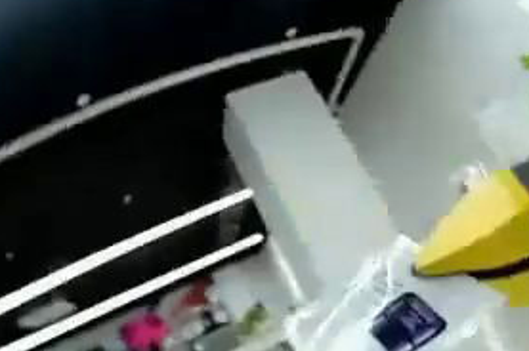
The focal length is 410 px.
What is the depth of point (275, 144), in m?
2.970
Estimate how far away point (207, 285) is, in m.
4.878
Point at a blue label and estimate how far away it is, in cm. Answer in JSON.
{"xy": [384, 327], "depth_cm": 13.2}
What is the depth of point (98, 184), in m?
3.163
